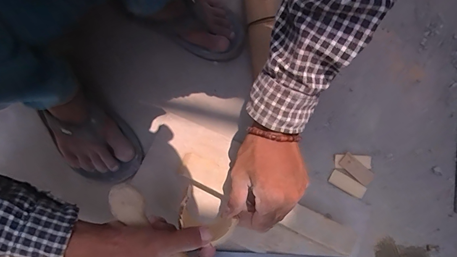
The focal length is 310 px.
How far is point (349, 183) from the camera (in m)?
0.526
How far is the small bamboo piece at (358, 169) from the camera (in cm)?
53.1
